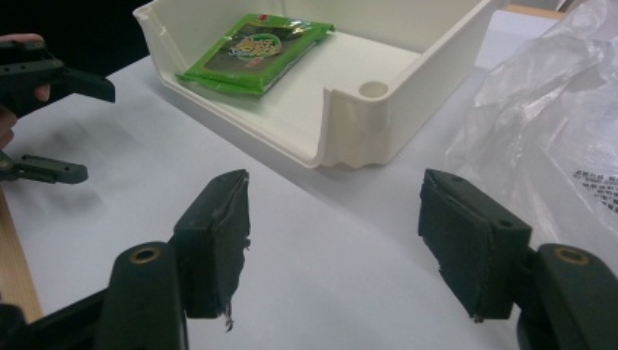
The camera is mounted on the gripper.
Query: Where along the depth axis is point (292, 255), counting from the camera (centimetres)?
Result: 20.6 cm
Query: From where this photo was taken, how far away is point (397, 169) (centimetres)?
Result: 23.6 cm
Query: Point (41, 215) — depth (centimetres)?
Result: 26.5 cm
